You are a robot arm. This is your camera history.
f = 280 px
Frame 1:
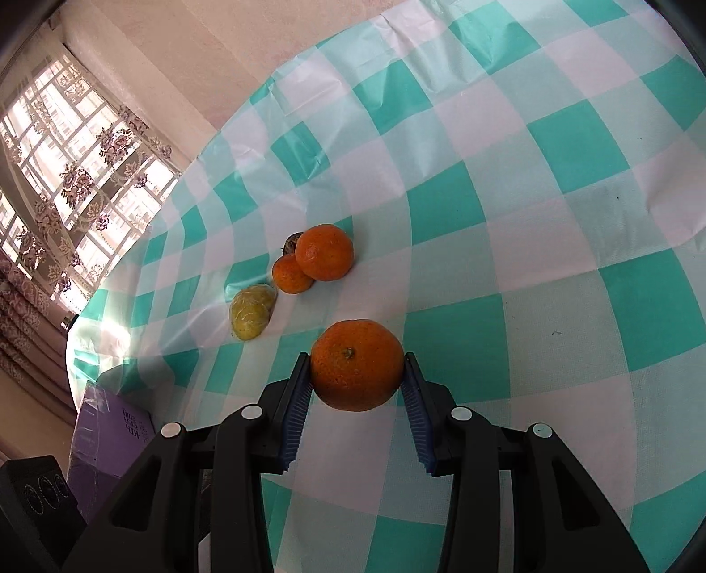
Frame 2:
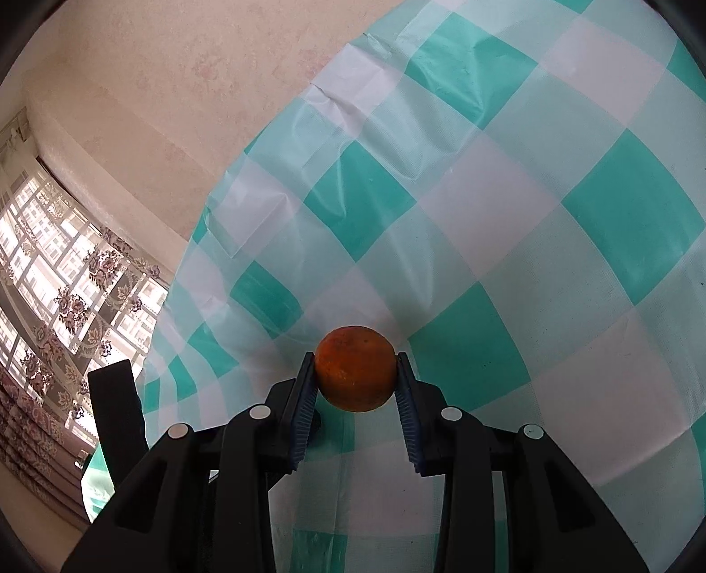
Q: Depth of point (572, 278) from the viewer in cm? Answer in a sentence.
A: I'd estimate 8.9 cm.
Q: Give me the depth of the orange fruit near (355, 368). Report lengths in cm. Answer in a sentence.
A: It's 10.2 cm away.
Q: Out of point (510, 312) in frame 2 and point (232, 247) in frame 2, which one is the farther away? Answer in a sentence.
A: Point (232, 247) in frame 2 is farther.
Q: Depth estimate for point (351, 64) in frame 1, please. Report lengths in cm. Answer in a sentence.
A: The camera is 18.8 cm from point (351, 64) in frame 1.
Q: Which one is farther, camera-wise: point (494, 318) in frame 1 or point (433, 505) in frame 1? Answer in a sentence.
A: That's point (494, 318) in frame 1.
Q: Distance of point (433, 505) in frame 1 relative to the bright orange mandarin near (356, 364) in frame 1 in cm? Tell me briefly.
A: ~7.2 cm
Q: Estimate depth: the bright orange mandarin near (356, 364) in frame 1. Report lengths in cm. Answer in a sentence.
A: That's 10.1 cm.
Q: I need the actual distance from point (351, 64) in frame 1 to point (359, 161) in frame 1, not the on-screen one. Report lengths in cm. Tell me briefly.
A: Around 9.8 cm.
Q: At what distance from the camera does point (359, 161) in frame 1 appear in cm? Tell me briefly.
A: Around 23.3 cm.
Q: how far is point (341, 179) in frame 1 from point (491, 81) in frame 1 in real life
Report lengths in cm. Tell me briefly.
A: 16.4 cm or so.
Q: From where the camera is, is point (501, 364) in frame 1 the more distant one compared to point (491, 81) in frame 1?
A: no
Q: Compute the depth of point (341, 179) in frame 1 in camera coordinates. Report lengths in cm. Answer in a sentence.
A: It's 24.9 cm away.
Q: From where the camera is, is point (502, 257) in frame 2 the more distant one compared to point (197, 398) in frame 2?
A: no
